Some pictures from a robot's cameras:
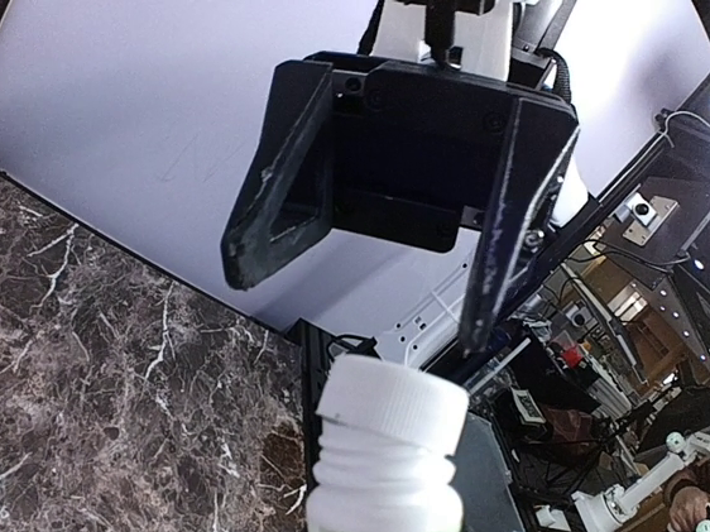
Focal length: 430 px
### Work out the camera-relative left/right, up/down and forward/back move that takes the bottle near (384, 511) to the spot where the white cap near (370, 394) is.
left by 0.2 centimetres / up by 1.9 centimetres / forward by 0.4 centimetres

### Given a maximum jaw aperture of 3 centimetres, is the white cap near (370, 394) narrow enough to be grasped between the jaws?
yes

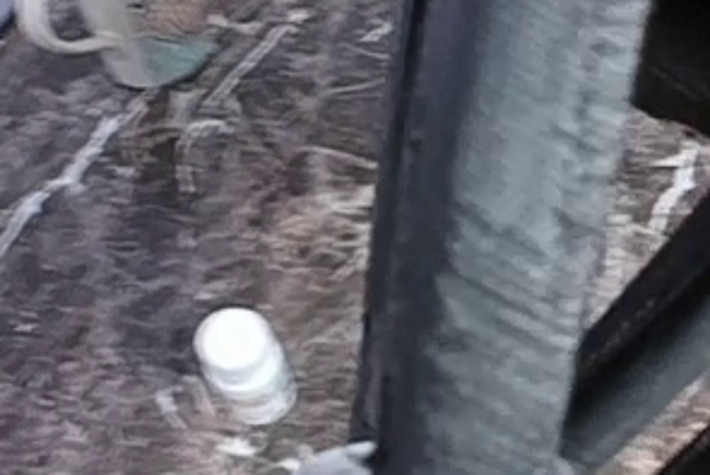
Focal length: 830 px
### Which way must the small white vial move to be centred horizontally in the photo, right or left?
right

